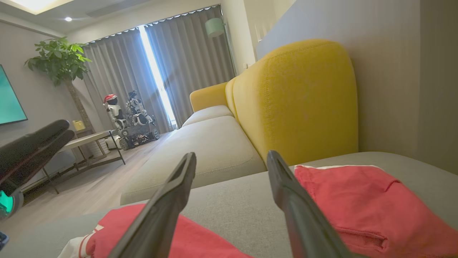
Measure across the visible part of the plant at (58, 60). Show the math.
Actual size ≈ 65.2 cm
Edges: (49, 78), (69, 42)
Size in pixels = √((69 - 49)² + (78 - 42)²) = 41 px
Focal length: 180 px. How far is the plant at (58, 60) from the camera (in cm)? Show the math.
Distance from the camera = focal length × actual size / size in pixels = 180 × 65.2 / 41 = 286.2 cm
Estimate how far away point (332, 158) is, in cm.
45.9
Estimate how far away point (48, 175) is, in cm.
204.4
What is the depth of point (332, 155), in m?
0.578
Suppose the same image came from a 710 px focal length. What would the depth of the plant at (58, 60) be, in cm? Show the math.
Distance from the camera = focal length × actual size / size in pixels = 710 × 65.2 / 41 = 1129.1 cm
